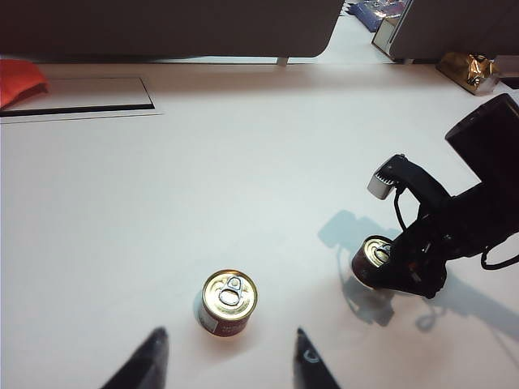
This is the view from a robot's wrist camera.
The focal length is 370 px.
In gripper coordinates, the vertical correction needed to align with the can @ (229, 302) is 17.9 cm down.
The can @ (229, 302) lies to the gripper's left.
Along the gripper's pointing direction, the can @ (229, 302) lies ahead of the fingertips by 19.1 cm.
